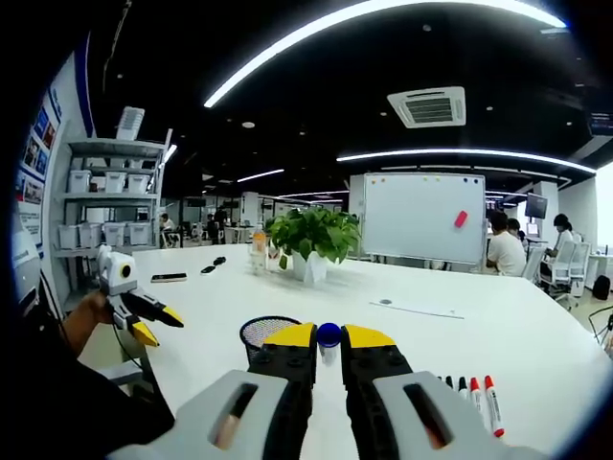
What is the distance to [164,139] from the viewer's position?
2840 millimetres

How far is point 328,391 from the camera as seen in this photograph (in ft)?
0.75

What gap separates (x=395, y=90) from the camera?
177.8 centimetres

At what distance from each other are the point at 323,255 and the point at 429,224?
884mm

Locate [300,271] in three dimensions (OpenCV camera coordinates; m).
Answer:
(-0.085, 0.151, 0.807)

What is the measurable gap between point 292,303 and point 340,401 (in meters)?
0.39

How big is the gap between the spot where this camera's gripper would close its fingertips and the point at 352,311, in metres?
0.44

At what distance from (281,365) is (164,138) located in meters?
4.64

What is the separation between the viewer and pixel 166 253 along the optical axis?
115.5cm

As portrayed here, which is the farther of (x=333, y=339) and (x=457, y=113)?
(x=457, y=113)

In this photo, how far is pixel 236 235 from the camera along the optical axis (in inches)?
197.60

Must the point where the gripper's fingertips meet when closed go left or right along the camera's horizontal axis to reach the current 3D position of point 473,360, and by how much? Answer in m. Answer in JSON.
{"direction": "right", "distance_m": 0.273}

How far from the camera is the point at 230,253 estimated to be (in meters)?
1.41

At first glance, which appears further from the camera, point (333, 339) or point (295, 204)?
point (295, 204)

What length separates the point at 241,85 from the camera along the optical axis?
1.95 meters

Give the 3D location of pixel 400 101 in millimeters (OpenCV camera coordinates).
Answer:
(944, -1585, 1885)

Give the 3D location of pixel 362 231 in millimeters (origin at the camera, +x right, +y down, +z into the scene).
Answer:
(307, -22, 1489)

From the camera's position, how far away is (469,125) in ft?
7.00

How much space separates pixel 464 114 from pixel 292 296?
112.15 inches

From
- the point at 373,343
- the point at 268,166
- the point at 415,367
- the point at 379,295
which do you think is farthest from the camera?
the point at 268,166

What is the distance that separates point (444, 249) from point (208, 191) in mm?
5833

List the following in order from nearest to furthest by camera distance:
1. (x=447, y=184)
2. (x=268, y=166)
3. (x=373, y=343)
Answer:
(x=373, y=343) → (x=447, y=184) → (x=268, y=166)

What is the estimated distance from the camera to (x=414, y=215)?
1275 millimetres

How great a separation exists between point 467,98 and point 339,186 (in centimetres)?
360.3

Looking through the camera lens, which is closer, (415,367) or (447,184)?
(415,367)

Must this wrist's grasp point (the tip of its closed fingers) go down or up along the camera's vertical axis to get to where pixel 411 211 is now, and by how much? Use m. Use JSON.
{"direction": "up", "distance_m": 0.214}

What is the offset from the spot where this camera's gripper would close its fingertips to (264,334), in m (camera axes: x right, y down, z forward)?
(-0.092, 0.089, 0.129)
